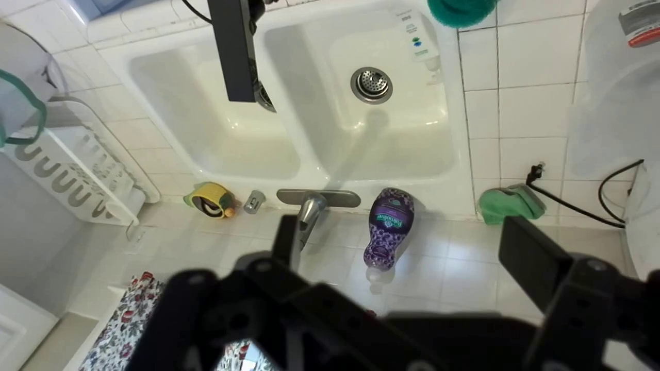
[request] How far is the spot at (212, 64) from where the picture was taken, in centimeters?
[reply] It's 109.7cm away.
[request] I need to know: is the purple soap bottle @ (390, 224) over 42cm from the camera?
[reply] Yes
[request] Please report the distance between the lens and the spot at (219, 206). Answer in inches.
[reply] I'd estimate 46.4in.
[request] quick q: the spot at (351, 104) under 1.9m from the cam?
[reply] Yes
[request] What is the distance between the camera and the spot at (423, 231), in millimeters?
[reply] Estimated at 963mm.
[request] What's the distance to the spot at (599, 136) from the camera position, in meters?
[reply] That's 0.451m.
